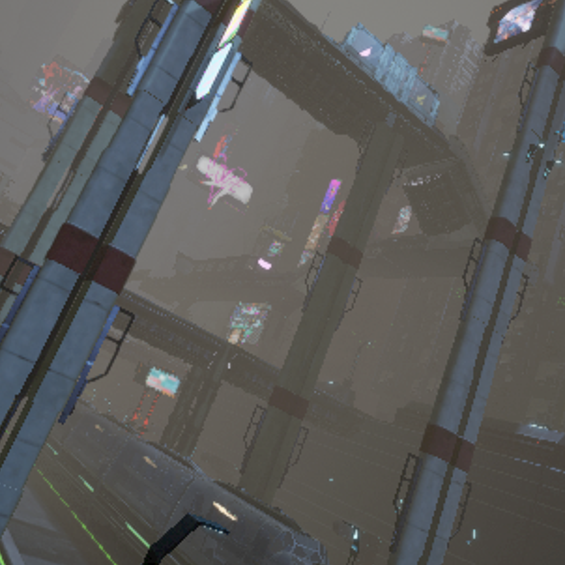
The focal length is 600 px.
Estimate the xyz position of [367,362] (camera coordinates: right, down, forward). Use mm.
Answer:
(9168, 8637, 68883)

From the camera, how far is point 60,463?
1497 inches

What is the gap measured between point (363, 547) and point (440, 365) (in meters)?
21.0

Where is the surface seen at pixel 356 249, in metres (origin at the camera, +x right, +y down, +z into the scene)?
(4.09, -2.00, 34.92)

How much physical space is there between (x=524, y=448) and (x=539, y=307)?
18413mm

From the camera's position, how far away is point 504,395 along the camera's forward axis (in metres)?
49.1

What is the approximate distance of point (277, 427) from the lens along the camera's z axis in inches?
1250

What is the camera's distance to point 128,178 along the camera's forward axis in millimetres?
16360

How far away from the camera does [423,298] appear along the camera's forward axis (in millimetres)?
60642

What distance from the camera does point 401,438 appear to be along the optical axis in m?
41.8

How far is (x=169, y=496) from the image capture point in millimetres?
29698

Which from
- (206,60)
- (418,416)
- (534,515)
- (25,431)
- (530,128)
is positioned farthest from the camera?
(418,416)

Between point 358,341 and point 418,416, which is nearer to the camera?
point 418,416

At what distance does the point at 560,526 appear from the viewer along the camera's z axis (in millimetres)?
31906

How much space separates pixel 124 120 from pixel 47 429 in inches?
340

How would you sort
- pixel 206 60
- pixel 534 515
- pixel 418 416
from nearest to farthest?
pixel 206 60, pixel 534 515, pixel 418 416

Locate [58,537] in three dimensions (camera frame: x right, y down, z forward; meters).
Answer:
(-11.65, 13.08, 30.83)

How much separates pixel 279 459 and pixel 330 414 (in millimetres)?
12159

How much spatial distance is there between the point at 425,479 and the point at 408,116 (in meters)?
25.0

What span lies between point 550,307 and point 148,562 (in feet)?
161

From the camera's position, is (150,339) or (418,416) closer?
(150,339)

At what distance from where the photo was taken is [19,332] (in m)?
14.7

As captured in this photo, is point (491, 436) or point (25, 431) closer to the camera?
point (25, 431)
